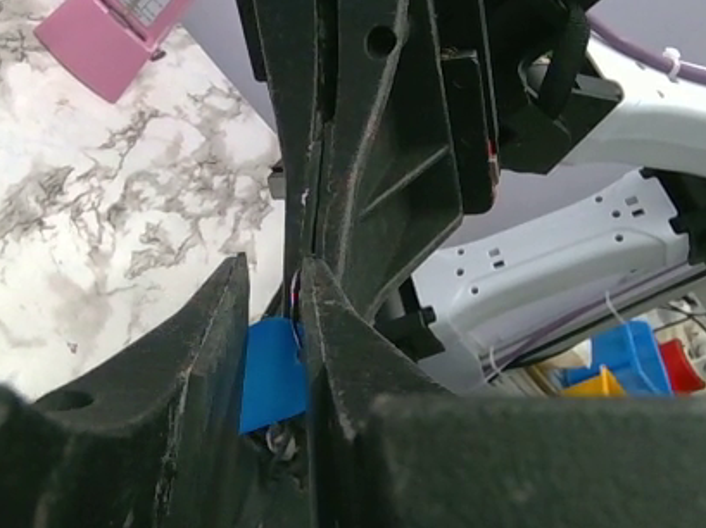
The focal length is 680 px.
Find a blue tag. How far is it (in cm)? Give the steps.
Pixel: (273, 394)
Edge pixels: (273, 318), (273, 423)
Size in pixels = 423 - 318 = 105 px
Physical size ≈ 2.2 cm
Depth = focal length * physical size / size in pixels = 680 * 2.2 / 105 = 14.2 cm
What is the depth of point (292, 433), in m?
0.549
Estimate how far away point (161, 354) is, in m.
0.092
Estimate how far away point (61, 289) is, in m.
0.477
